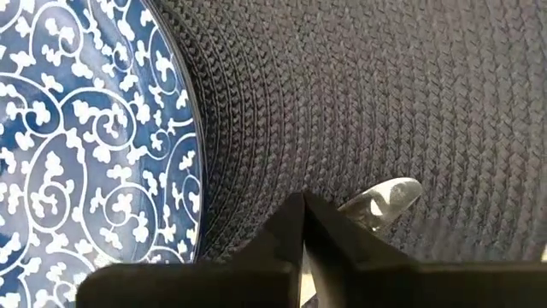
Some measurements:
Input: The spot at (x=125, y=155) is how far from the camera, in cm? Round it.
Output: 11 cm.
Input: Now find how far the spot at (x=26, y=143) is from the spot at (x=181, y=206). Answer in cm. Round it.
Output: 8 cm.
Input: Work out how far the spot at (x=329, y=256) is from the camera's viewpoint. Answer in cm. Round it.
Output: 7 cm.
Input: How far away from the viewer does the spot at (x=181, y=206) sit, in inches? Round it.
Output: 4 in.
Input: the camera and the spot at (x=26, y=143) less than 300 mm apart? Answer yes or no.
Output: Yes.
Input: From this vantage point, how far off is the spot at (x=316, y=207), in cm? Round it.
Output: 9 cm.
